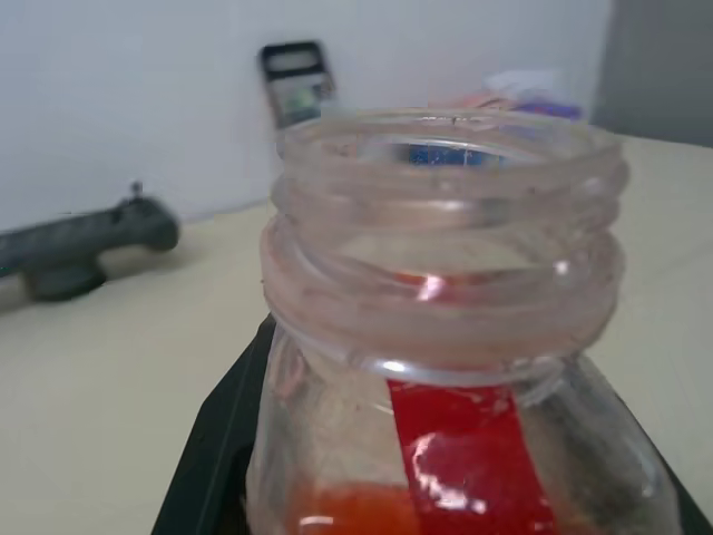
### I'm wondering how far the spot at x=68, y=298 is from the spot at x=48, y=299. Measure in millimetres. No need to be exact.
~16 mm.

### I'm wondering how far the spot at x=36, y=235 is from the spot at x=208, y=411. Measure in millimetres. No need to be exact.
~429 mm.

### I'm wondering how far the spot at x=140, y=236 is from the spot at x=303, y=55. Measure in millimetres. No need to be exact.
~298 mm.

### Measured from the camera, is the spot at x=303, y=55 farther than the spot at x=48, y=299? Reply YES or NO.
YES.

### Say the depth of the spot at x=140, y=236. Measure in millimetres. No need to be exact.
~400 mm.

